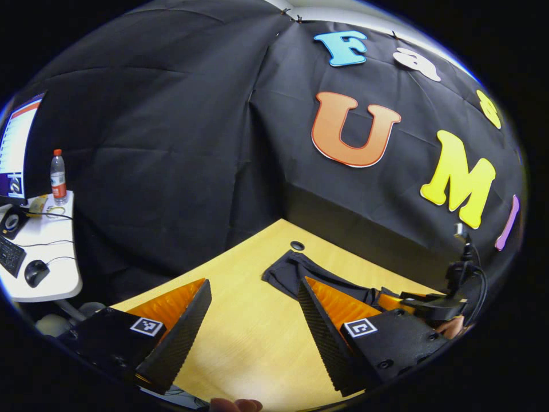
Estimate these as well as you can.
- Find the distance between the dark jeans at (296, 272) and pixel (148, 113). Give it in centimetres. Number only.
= 74.7
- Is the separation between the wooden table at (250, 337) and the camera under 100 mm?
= no
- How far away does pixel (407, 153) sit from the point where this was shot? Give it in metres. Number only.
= 0.481
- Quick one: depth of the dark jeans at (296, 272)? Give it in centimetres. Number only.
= 50.9
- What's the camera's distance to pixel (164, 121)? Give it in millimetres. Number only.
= 474
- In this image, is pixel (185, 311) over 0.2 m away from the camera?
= no
